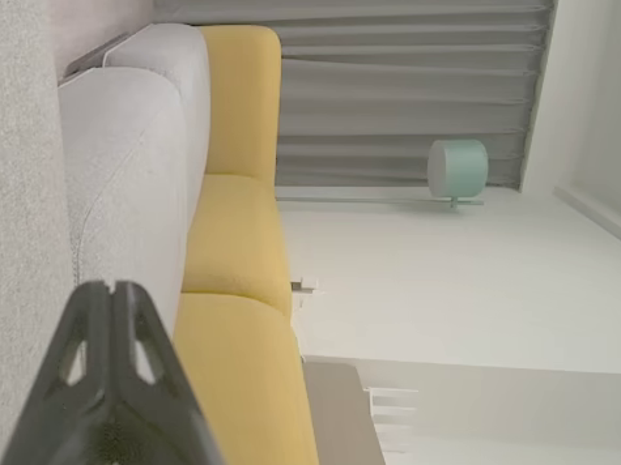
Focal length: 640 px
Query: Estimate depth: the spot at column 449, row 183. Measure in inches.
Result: Its depth is about 135.2 in.
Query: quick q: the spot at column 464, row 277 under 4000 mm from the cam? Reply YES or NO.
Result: YES
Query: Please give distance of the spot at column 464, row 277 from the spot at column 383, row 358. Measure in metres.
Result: Around 0.803 m, point to point.
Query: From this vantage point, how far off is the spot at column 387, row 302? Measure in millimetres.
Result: I'd estimate 2578 mm.
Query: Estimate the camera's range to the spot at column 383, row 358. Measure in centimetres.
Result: Roughly 218.2 cm.
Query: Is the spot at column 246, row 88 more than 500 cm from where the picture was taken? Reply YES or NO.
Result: NO
